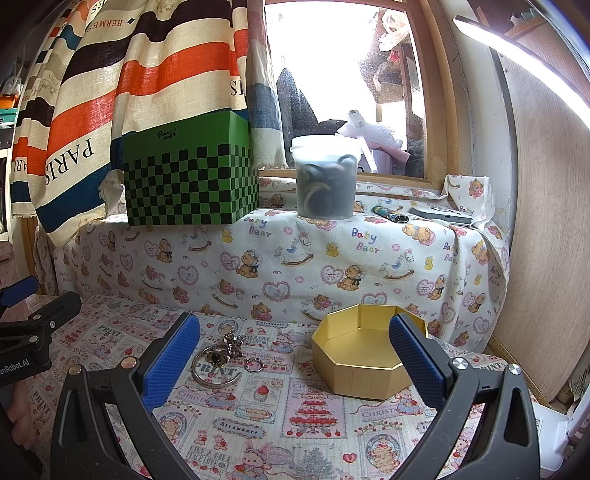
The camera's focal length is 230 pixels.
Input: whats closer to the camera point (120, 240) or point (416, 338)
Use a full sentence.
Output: Of the two, point (120, 240) and point (416, 338), the one nearest the camera is point (416, 338).
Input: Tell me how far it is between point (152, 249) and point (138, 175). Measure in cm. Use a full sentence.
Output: Measured point to point, point (152, 249) and point (138, 175) are 11.3 centimetres apart.
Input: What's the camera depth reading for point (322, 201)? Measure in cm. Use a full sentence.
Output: Point (322, 201) lies at roughly 27.5 centimetres from the camera.
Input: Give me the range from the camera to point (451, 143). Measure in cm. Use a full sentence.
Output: Point (451, 143) has a depth from the camera of 33.2 centimetres.
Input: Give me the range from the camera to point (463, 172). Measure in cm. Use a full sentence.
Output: From the lens, point (463, 172) is about 32.2 centimetres away.
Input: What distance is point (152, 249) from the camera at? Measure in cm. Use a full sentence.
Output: From the look of it, point (152, 249) is 29.2 centimetres from the camera.
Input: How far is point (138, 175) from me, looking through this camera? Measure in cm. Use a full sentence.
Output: The depth at point (138, 175) is 23.8 centimetres.
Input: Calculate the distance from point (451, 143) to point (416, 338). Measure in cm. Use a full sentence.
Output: The straight-line distance between point (451, 143) and point (416, 338) is 43.6 centimetres.
